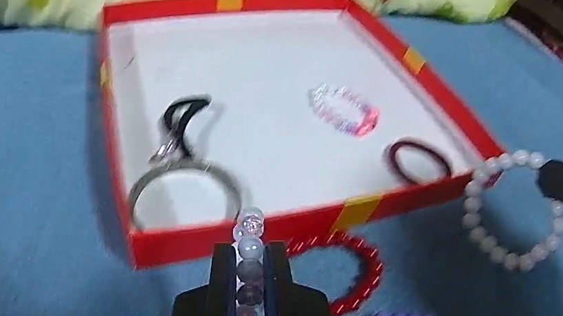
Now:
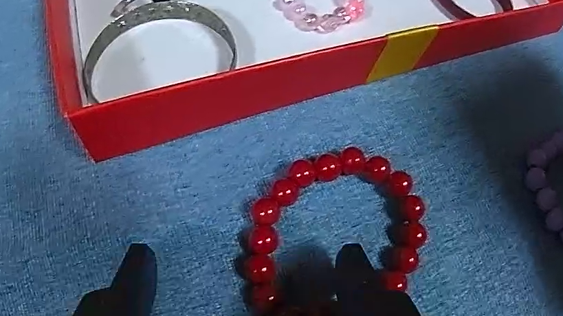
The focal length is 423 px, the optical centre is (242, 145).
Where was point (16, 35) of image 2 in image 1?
[72, 160]
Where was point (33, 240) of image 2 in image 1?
[87, 314]
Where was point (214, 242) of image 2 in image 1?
out of view
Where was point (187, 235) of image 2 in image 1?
out of view
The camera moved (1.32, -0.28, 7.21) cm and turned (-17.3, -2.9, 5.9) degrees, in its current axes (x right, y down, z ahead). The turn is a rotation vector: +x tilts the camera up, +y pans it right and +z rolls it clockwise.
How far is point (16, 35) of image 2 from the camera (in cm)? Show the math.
Same point in image 1: (72, 160)
Lens distortion: too large to triangulate
Estimated depth ≈ 18.4 cm
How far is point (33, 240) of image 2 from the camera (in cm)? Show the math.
Same point in image 1: (87, 314)
Lens distortion: too large to triangulate
Estimated depth ≈ 13.2 cm
